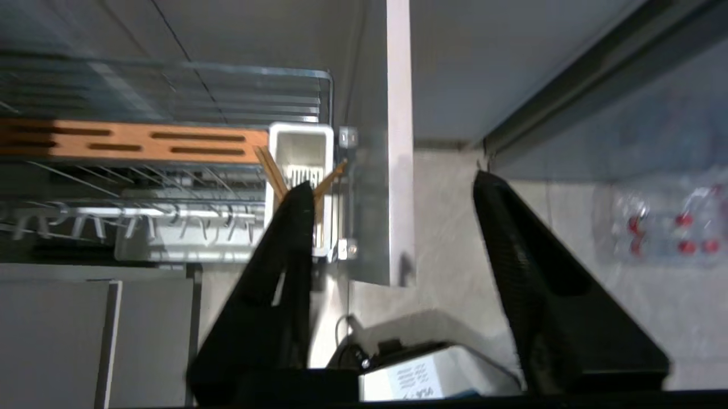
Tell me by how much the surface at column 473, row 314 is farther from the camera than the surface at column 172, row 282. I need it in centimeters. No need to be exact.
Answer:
28 cm.
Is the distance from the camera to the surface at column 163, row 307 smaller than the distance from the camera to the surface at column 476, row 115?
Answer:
Yes.
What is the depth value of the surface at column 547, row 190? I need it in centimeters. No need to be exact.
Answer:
106 cm.
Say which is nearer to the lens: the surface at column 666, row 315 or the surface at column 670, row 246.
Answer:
The surface at column 670, row 246.
